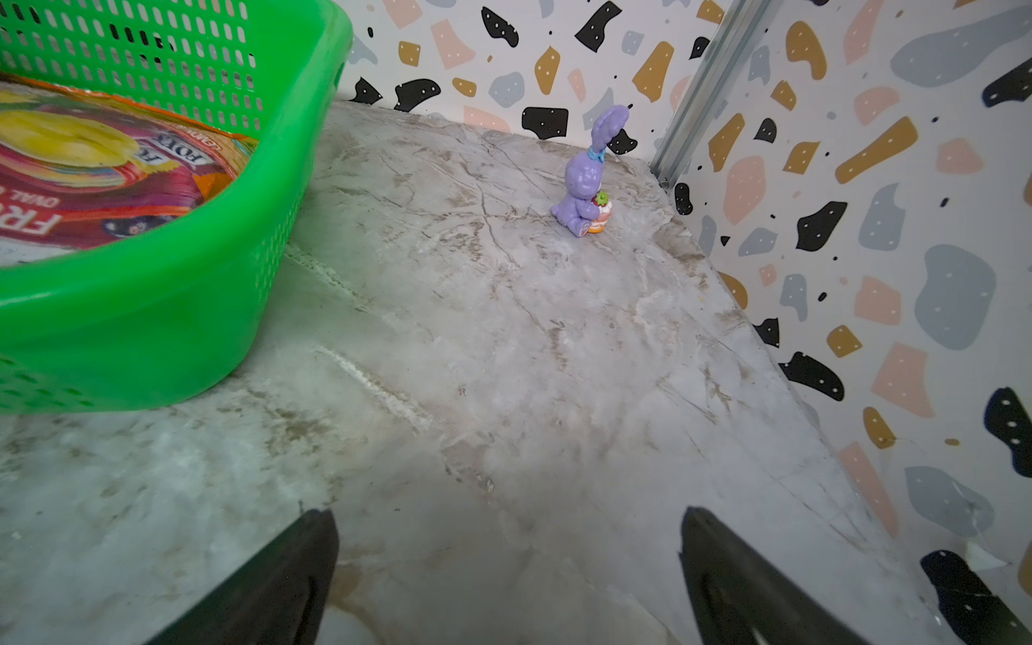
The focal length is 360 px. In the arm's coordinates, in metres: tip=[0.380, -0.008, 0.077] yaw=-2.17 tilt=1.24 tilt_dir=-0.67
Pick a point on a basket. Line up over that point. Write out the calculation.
Basket: pixel (87, 303)
Going straight down, the gripper lands at: (476, 581)
Gap right in the image ≈ -0.098 m
Gap up in the image ≈ 0.024 m
Image right, in the arm's axes = (cos(yaw), sin(yaw)) = (cos(-2.17), sin(-2.17)) = (-0.564, -0.826)
Image up, in the arm's axes = (-sin(yaw), cos(yaw)) = (0.826, -0.564)
Move = gap right × image right + gap up × image up = -0.098 × (-0.564, -0.826) + 0.024 × (0.826, -0.564) = (0.075, 0.067) m
Target = tip + move = (0.380, -0.008) + (0.075, 0.067) = (0.455, 0.059) m
Distance to move = √(0.075² + 0.067²) = 0.101 m
Lined up already (within 0.02 m)? 0.101 ≥ 0.02, so no
